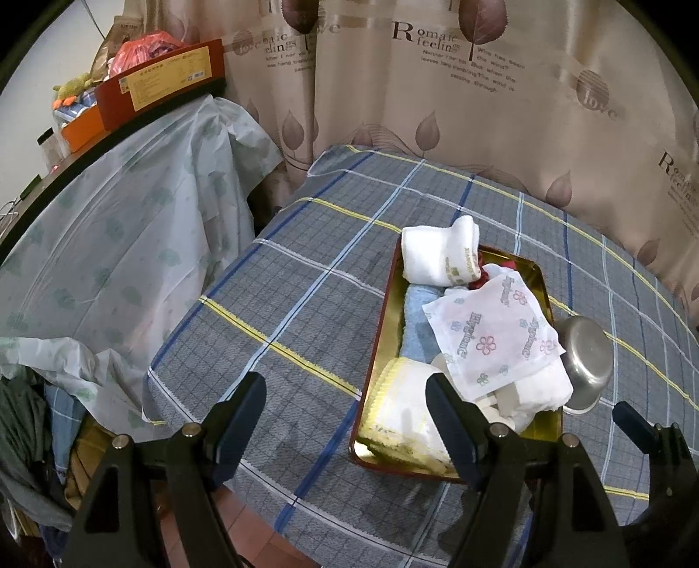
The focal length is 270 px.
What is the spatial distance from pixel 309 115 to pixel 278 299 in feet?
1.263

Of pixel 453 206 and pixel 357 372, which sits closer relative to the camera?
pixel 357 372

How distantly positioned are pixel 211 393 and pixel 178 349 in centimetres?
6.8

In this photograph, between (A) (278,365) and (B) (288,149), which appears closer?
(A) (278,365)

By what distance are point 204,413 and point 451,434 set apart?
218mm

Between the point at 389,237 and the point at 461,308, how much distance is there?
181 millimetres

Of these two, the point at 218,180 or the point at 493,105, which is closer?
the point at 493,105

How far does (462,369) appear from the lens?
16.7cm

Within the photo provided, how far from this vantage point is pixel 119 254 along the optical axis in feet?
1.524

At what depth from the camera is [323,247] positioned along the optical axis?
0.333 m

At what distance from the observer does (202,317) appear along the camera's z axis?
27.1 cm

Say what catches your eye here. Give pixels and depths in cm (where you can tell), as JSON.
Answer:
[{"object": "plastic-draped shelf", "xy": [130, 240], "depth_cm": 47.9}, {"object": "rolled white towel", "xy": [441, 253], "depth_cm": 23.4}, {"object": "patterned curtain", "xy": [437, 109], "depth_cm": 38.5}, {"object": "upturned steel bowl", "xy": [588, 354]}, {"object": "floral packet", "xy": [494, 332], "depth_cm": 16.8}, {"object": "blue towel", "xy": [417, 332], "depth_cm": 22.7}]

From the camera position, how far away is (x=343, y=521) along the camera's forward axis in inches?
6.19

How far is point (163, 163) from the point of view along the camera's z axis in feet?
1.534

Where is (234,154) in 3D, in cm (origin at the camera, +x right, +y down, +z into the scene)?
(-31.6, -42.0, 63.5)

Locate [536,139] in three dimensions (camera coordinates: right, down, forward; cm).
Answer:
(34.0, -28.7, 31.9)

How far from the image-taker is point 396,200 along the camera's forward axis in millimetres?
392

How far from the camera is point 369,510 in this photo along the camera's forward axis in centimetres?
16.4
